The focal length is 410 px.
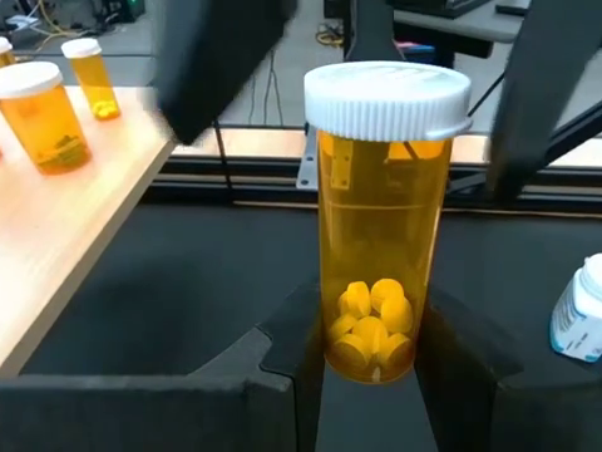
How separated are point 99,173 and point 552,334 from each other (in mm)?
386

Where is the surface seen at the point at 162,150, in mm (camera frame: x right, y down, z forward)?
(-109, -60, 330)

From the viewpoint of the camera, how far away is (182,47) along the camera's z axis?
0.065m

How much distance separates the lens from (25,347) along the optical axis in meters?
0.203

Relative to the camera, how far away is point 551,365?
5.9cm

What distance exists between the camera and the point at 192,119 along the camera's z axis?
0.221 feet

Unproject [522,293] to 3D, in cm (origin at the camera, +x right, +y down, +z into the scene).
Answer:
(21.3, 6.5, 37.6)

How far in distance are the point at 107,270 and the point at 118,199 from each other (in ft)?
0.617

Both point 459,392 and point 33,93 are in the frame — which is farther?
point 33,93

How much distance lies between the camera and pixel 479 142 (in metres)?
0.580

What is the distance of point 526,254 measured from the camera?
413 mm

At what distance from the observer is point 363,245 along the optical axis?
7.0cm

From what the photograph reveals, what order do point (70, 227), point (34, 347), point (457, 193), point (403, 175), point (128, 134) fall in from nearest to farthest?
point (403, 175), point (34, 347), point (70, 227), point (128, 134), point (457, 193)

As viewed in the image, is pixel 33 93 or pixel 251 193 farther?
pixel 251 193

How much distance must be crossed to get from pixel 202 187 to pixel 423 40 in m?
0.645

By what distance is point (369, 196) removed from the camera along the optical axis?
0.209ft

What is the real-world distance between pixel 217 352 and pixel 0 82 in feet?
0.814

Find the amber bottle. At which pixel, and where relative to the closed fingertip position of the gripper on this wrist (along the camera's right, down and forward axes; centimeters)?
(385, 226), offset (-0.3, -2.0, -4.2)
